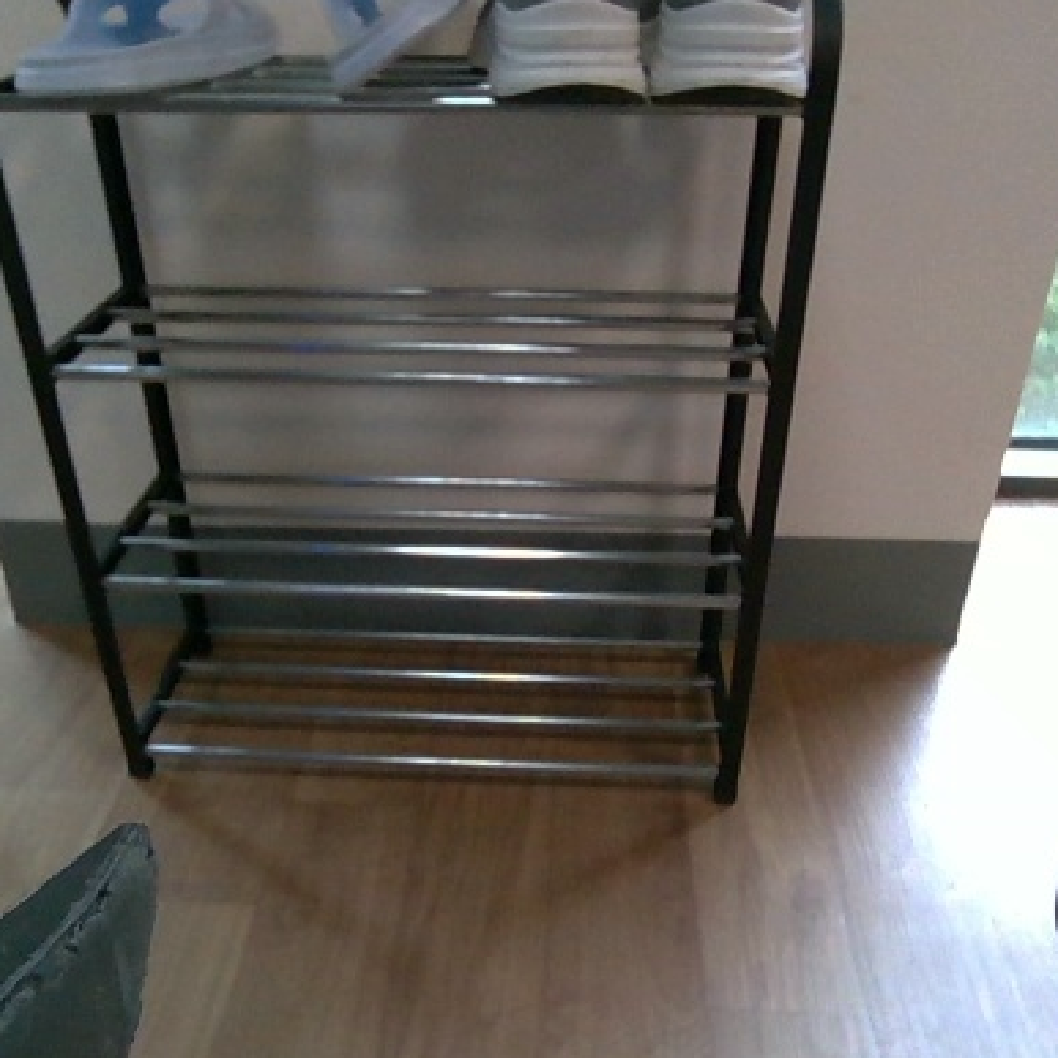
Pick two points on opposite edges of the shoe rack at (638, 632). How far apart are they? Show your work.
Real size ~ 50.5 cm
Edge pixels: (28, 377), (796, 377)
Size in the image = 796 - 28 = 768 px
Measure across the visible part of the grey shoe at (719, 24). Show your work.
Real size ~ 8.2 cm
Edge pixels: (646, 24), (805, 24)
Size in the image = 805 - 646 = 159 px
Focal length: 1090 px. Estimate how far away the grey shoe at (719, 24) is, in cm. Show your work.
Depth = focal length * real size / size in the image = 1090 * 8.2 / 159 = 56.2 cm
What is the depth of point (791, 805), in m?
0.859
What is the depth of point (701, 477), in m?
1.001
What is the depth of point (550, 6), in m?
0.554
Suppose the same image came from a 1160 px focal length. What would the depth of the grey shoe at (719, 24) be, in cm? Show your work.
Depth = focal length * real size / size in the image = 1160 * 8.2 / 159 = 59.8 cm
